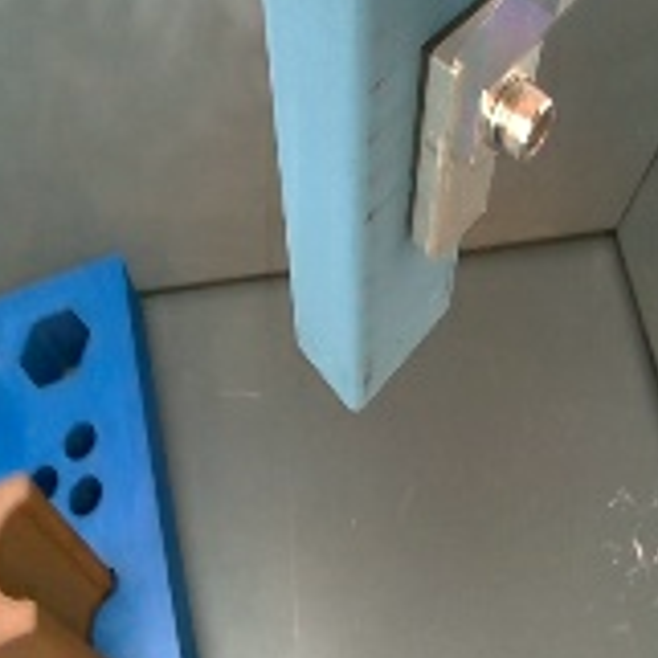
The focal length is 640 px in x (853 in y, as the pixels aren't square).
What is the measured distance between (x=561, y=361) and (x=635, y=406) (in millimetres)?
52

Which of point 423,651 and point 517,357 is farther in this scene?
point 517,357

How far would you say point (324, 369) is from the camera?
0.191 metres

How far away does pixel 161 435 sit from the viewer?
424 mm

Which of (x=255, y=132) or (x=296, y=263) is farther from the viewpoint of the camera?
(x=255, y=132)

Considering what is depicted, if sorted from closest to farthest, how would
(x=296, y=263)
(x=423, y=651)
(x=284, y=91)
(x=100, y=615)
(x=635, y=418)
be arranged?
1. (x=284, y=91)
2. (x=296, y=263)
3. (x=100, y=615)
4. (x=423, y=651)
5. (x=635, y=418)

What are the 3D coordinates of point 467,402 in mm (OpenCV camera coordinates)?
(93, 37, 427)

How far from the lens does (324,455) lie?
0.419 m

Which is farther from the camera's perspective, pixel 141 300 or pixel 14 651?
pixel 141 300

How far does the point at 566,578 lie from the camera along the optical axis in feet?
1.244

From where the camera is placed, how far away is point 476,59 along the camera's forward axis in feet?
0.376

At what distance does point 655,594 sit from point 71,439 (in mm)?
351

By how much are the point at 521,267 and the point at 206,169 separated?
0.768ft

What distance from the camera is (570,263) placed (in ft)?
1.534

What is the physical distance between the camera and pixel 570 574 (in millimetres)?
380

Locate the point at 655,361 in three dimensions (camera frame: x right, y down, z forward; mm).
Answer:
(220, 17, 422)

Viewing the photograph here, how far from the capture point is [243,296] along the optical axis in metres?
0.471

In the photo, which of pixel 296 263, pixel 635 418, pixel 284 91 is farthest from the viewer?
pixel 635 418

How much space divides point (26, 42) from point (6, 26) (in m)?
0.015

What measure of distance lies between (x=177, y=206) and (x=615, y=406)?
0.317m

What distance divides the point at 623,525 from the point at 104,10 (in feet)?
1.366

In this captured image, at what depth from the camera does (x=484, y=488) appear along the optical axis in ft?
1.325

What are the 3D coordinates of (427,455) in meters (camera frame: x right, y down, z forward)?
(0.064, 0.061, 0.415)
